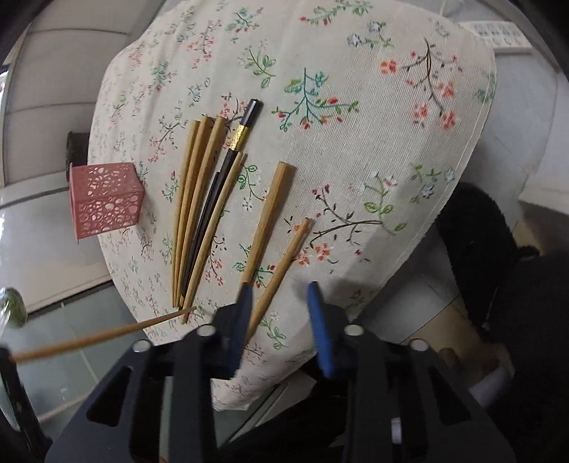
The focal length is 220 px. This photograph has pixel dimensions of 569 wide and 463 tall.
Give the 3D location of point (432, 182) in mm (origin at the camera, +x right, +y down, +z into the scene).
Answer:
(88, -31, 102)

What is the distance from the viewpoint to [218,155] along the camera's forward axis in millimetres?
173

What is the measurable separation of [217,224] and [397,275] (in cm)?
34.7

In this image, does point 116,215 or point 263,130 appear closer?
point 263,130

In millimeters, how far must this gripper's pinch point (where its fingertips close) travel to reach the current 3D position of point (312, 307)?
26

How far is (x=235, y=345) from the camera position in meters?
0.077

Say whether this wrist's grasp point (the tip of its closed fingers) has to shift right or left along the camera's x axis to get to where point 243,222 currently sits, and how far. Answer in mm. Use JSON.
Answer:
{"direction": "left", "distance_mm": 31}

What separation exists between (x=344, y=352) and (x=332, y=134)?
11.8 centimetres

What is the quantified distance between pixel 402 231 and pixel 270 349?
0.530 ft

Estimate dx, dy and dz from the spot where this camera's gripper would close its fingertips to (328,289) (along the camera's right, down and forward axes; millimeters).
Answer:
(31, 1, 18)

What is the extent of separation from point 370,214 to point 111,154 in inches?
17.16

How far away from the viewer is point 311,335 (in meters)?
0.172

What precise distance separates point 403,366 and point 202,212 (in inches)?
7.50

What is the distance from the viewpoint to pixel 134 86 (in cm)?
22.9

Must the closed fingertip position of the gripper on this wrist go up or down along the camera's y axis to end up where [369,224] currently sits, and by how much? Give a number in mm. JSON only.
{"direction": "up", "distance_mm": 43}

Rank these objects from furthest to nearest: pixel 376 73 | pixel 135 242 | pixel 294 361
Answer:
1. pixel 135 242
2. pixel 294 361
3. pixel 376 73

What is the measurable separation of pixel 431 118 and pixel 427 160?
25mm

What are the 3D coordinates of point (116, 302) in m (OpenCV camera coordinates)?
(-0.479, 0.194, 0.480)

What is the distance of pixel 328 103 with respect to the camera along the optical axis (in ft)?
0.385

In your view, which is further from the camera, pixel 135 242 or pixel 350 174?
pixel 135 242

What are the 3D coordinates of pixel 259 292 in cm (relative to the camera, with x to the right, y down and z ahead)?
(-1.8, 4.9, 18.3)

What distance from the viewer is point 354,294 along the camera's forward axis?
147mm

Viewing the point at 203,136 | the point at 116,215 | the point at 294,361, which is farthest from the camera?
the point at 116,215

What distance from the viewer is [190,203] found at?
0.666ft

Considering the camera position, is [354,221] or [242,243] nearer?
[354,221]

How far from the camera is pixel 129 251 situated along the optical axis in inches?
13.13

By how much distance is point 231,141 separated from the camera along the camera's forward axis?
6.41 inches
